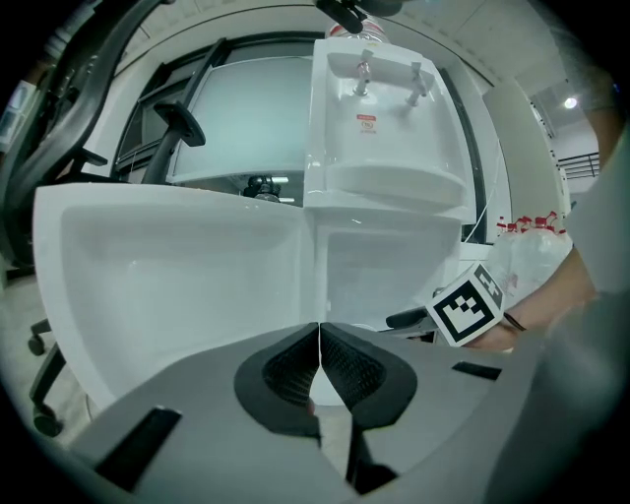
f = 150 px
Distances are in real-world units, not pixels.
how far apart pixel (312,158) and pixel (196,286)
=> 8.2 inches.
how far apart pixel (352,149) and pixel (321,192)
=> 3.9 inches.
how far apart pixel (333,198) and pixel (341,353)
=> 6.5 inches.
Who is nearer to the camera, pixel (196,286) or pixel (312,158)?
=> Pixel (196,286).
